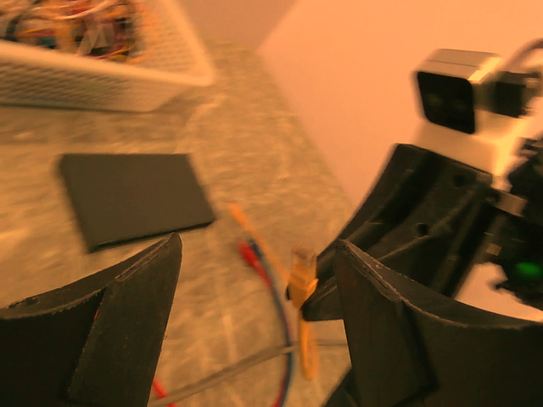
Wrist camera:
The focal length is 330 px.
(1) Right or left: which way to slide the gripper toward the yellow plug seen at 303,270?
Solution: From what I can see, right.
